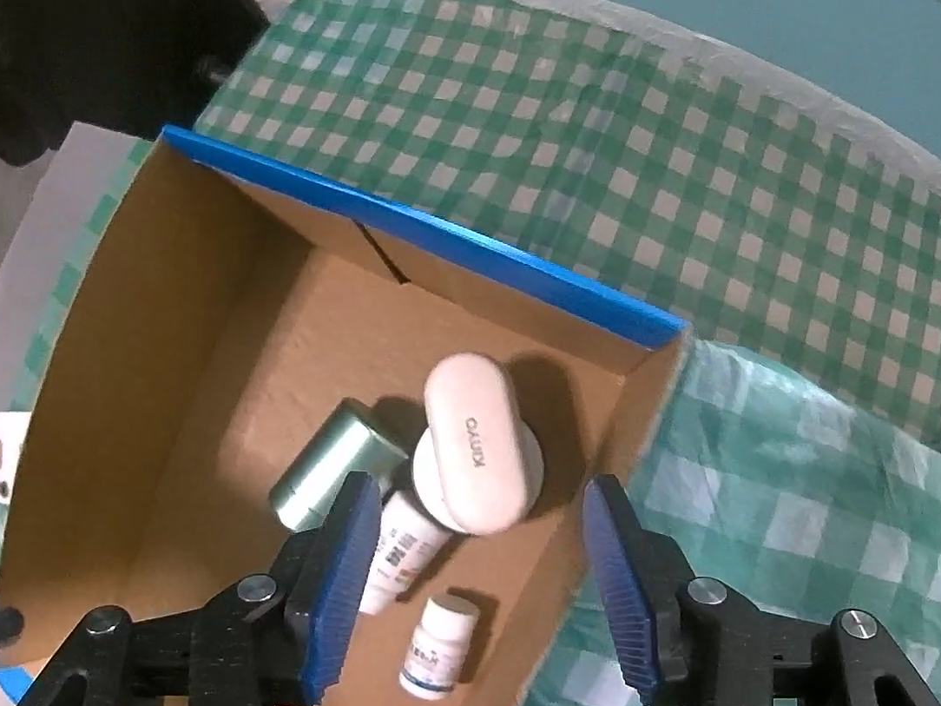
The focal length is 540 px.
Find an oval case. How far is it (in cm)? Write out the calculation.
Location: (482, 435)
Edge pixels: (457, 354), (498, 531)
Size in the image = sqrt((498 - 457)^2 + (531 - 354)^2) = 182 px
True size: about 7.2 cm
Distance = focal length * true size / size in the image = 540 * 7.2 / 182 = 21.4 cm
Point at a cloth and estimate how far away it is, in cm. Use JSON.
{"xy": [764, 209], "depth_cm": 60.6}
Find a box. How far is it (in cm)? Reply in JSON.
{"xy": [417, 218], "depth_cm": 16.3}
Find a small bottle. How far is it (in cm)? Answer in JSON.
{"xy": [438, 648], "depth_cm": 22.2}
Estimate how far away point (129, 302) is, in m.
0.213
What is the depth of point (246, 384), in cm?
28.1
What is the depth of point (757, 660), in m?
0.059
